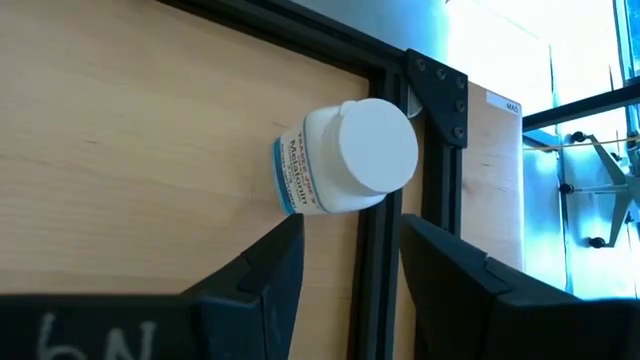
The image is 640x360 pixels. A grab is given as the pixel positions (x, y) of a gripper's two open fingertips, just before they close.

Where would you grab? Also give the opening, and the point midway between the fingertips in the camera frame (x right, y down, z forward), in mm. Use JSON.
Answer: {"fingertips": [[315, 87], [368, 229]], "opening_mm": 73, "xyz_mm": [10, -10, 157]}

